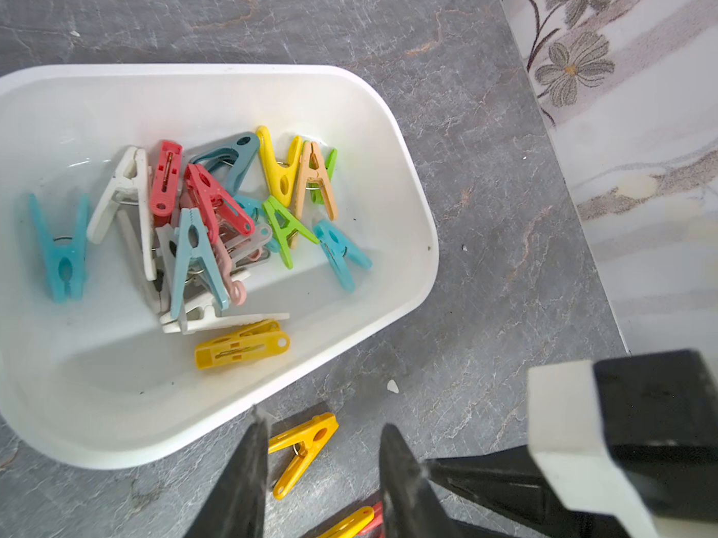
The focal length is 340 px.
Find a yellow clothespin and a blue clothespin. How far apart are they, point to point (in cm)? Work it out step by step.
Yellow clothespin: at (314, 432), depth ≈ 22.3 cm
Blue clothespin: at (62, 255), depth ≈ 17.6 cm
Offset in the image plane ≈ 16.9 cm
Depth offset = 22.3 − 17.6 = 4.7 cm
Total distance = √(offset in the image plane² + depth offset²) = √(16.9² + 4.7²) = 17.5 cm
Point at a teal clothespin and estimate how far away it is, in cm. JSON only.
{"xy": [341, 249], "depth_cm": 26.6}
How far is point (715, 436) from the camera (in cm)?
7.7
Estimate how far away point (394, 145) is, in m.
0.248
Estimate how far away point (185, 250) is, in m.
0.183
